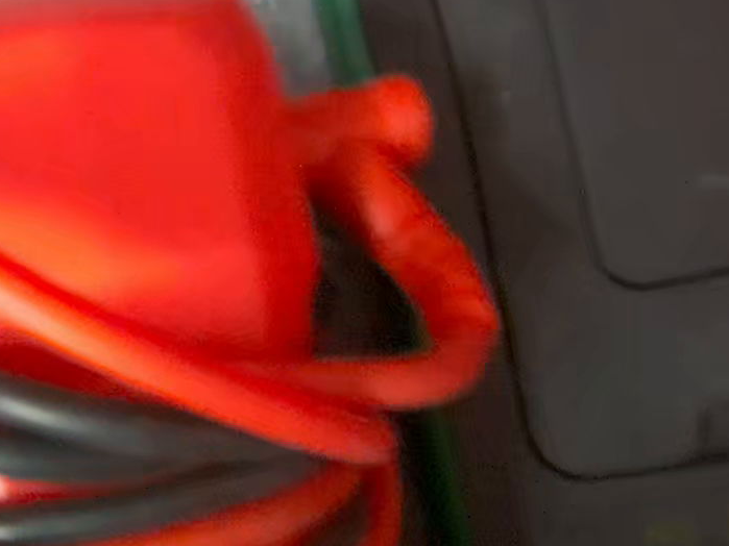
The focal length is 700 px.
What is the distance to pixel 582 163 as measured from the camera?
97 millimetres

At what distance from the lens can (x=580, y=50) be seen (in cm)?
9.8

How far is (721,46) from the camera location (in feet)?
0.321

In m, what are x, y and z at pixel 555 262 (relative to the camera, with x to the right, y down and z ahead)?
(0.022, -0.001, 0.097)

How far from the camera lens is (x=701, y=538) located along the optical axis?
95 millimetres

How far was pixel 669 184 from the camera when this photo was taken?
9.7 cm

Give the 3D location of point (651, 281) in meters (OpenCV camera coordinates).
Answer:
(0.032, 0.001, 0.097)

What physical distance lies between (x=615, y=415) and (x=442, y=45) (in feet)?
0.156

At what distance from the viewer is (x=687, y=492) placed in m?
0.096

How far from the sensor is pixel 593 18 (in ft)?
0.321

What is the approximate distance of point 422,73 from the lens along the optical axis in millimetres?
98

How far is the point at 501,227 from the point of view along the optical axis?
0.318 ft

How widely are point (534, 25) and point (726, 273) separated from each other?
35 millimetres

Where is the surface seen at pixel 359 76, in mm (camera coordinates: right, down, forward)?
(-2, -24, 99)
